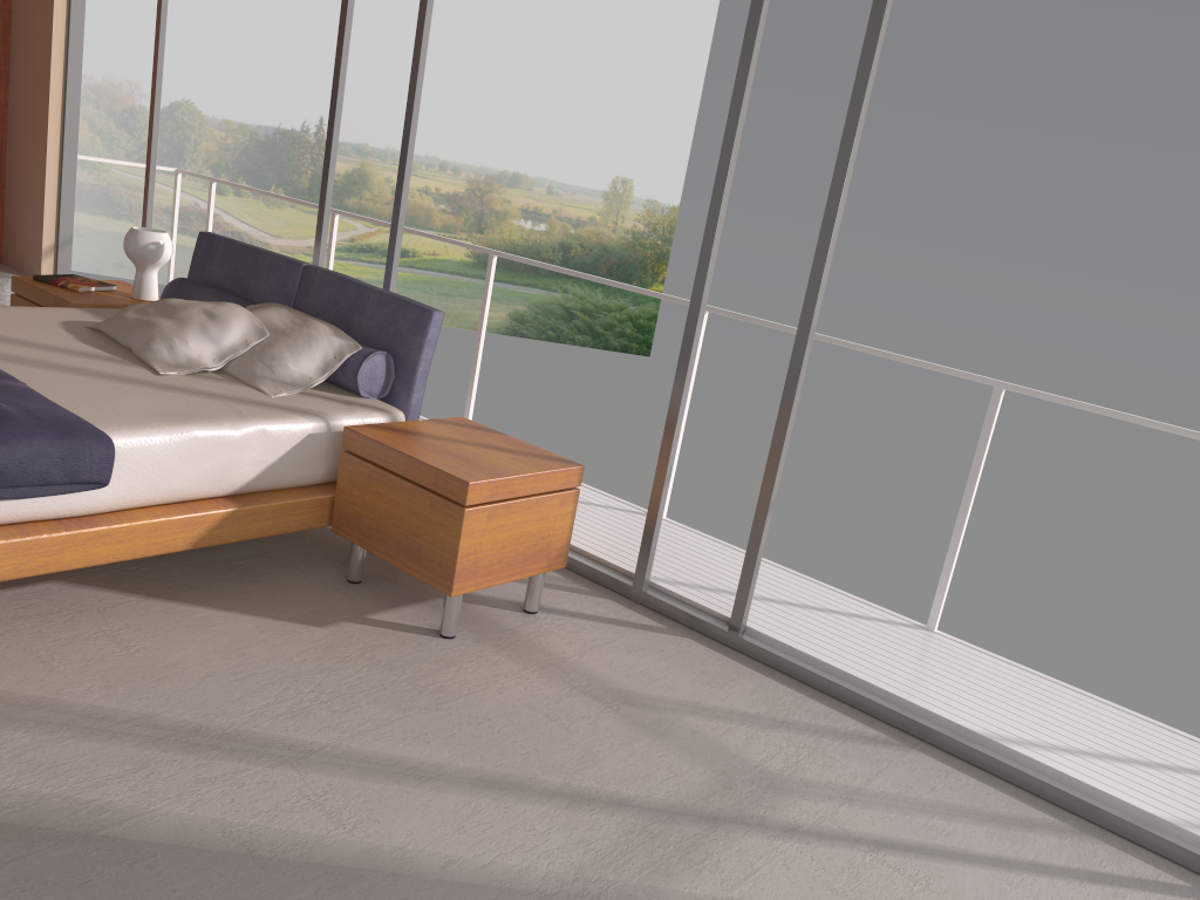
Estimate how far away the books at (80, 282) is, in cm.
514.5
